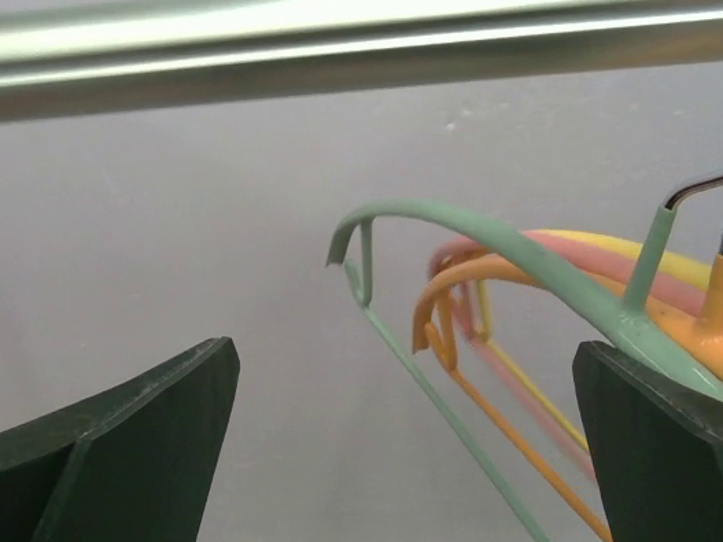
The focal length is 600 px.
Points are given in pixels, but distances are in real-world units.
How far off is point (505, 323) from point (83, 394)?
1.254 feet

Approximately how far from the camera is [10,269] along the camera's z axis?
0.51 meters

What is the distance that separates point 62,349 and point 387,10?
1.692 feet

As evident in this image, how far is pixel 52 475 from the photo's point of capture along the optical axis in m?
0.08

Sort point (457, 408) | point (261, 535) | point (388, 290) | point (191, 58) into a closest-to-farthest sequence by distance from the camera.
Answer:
point (191, 58) → point (388, 290) → point (457, 408) → point (261, 535)

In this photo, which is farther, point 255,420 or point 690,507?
point 255,420

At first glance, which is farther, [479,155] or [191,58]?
[479,155]

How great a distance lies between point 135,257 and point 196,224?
2.42 inches

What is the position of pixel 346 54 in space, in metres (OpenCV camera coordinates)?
(-0.002, -0.039, 0.108)

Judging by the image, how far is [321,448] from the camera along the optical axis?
554 mm

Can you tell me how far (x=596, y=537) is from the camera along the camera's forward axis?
0.56 meters

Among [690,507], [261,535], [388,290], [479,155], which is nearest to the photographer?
[690,507]

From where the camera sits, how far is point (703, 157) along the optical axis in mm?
405

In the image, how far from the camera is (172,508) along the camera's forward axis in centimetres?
11.5

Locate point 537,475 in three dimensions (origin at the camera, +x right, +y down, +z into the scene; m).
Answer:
(0.166, 0.193, 0.543)

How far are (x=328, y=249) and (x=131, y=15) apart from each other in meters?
0.36

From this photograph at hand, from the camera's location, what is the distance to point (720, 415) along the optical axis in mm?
88

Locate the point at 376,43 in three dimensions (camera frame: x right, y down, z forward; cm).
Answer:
(0.3, -4.1, 10.7)

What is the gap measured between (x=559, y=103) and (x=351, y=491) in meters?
0.40

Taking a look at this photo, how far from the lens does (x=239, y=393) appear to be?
1.762 ft

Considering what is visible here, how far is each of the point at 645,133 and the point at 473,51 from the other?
35.4 centimetres

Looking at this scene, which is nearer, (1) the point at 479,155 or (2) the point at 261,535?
(1) the point at 479,155

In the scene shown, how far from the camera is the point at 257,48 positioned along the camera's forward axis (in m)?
0.11
